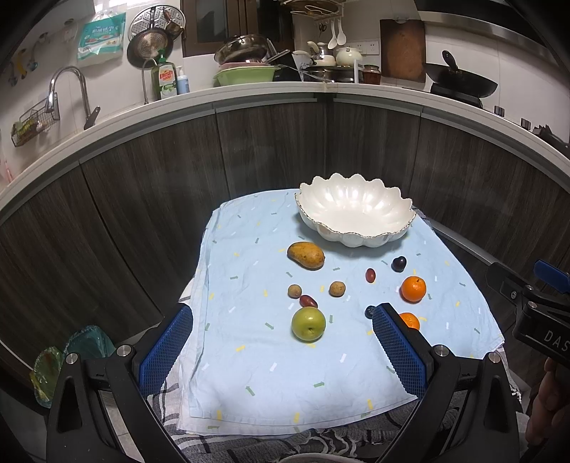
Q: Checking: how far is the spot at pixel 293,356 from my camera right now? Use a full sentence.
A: The spot at pixel 293,356 has a depth from the camera of 10.6 inches.
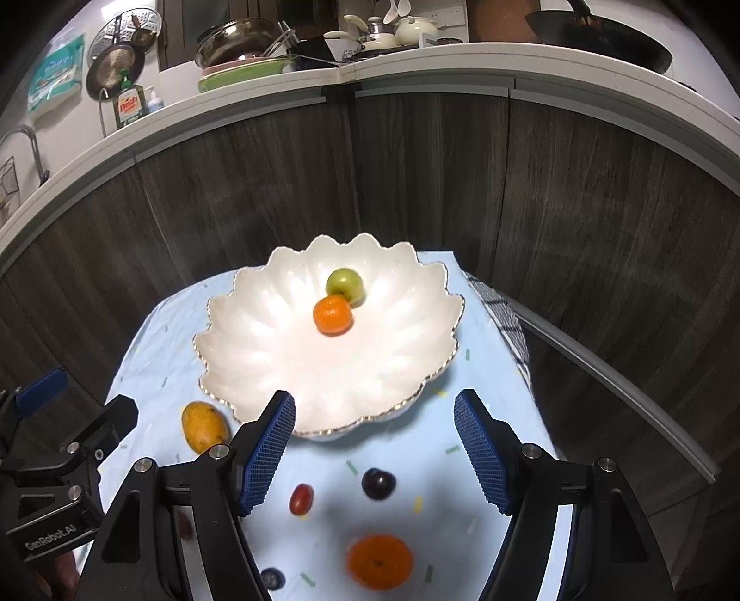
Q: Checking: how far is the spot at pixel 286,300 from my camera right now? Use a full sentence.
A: The spot at pixel 286,300 has a depth from the camera of 14.7 inches.
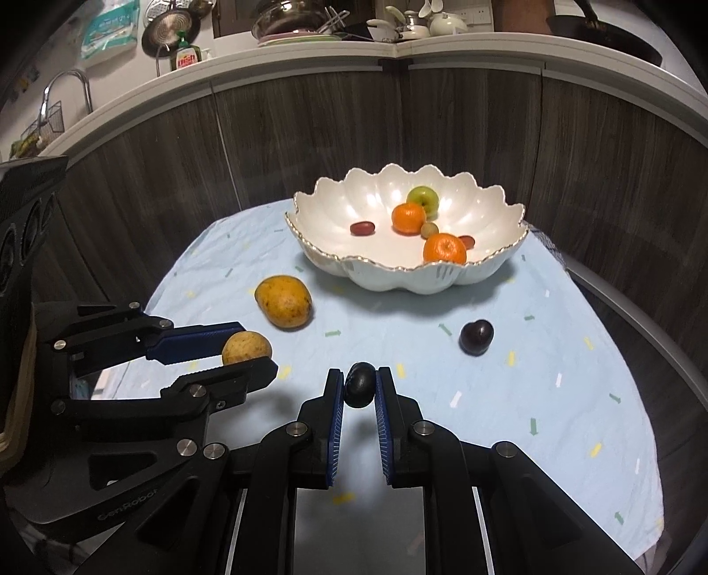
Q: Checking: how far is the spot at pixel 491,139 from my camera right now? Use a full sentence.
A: The spot at pixel 491,139 has a depth from the camera of 16.0 inches.
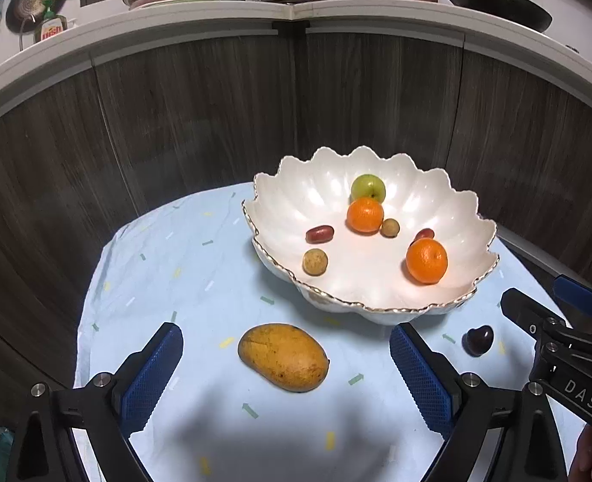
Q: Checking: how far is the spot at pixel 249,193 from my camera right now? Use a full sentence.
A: The spot at pixel 249,193 has a depth from the camera of 15.8 inches.
